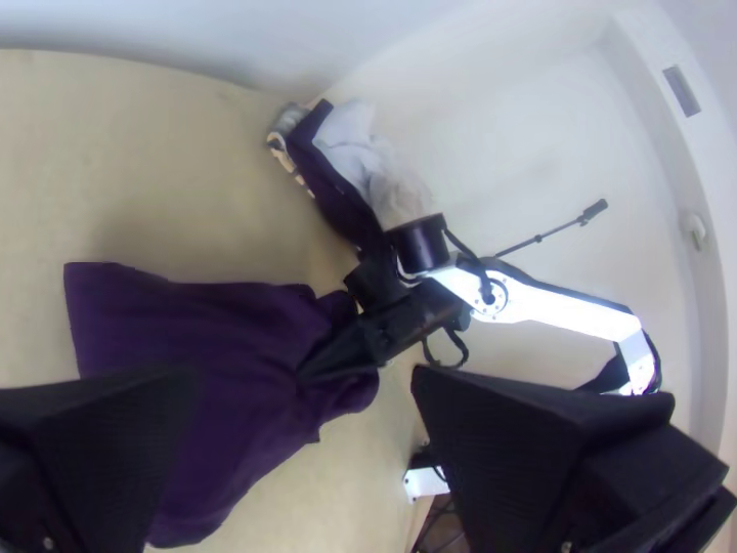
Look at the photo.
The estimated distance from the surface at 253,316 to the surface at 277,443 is 4.4 in.
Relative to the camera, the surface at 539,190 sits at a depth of 64.0 in.
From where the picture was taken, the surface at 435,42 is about 36.0 in away.
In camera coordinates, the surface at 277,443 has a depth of 10.4 in.
